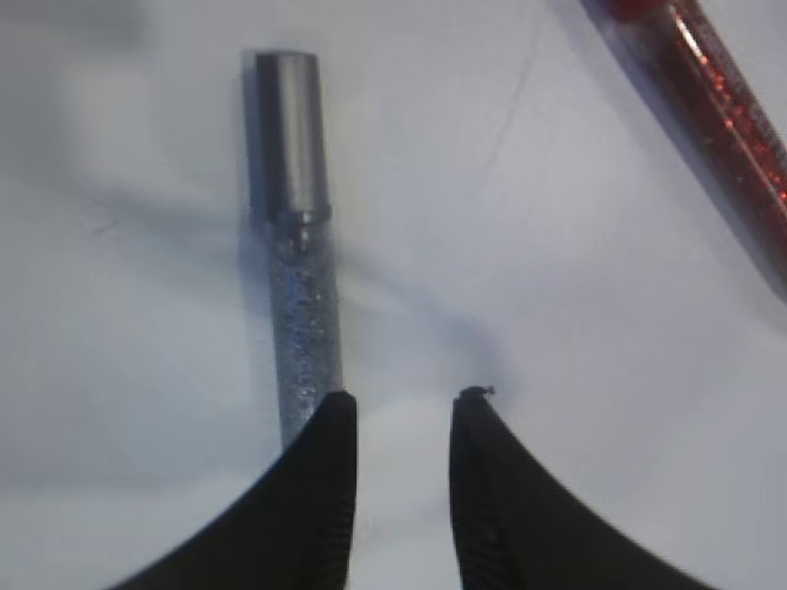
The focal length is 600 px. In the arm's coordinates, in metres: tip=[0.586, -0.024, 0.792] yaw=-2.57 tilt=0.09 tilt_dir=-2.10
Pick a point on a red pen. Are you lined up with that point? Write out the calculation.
Red pen: pixel (670, 36)
Going straight down, the gripper lands at: (396, 372)
Gap right in the picture ~ 0.054 m
Gap up in the picture ~ 0.075 m
Picture right, in the arm's axes = (cos(yaw), sin(yaw)) = (cos(-2.57), sin(-2.57)) = (-0.841, -0.541)
Picture up, in the arm's axes = (-sin(yaw), cos(yaw)) = (0.541, -0.841)
Move = gap right * picture right + gap up * picture up = 0.054 * (-0.841, -0.541) + 0.075 * (0.541, -0.841) = (-0.005, -0.092) m
Goal = tip + move = (0.586, -0.024) + (-0.005, -0.092) = (0.581, -0.116) m
Distance to move = sqrt((-0.005)**2 + (-0.092)**2) = 0.092 m
Lined up (within 0.02 m)? 0.092 >= 0.02, so no
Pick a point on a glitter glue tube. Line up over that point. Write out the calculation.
Glitter glue tube: pixel (301, 264)
Going straight down, the gripper lands at: (396, 372)
Gap right in the picture ~ -0.020 m
Gap up in the picture ~ 0.030 m
Picture right, in the arm's axes = (cos(yaw), sin(yaw)) = (cos(-2.57), sin(-2.57)) = (-0.841, -0.541)
Picture up, in the arm's axes = (-sin(yaw), cos(yaw)) = (0.541, -0.841)
Move = gap right * picture right + gap up * picture up = -0.020 * (-0.841, -0.541) + 0.030 * (0.541, -0.841) = (0.033, -0.014) m
Goal = tip + move = (0.586, -0.024) + (0.033, -0.014) = (0.619, -0.038) m
Distance to move = sqrt(0.033**2 + (-0.014)**2) = 0.036 m
Lined up to begin with (within 0.02 m)? 0.036 >= 0.02, so no
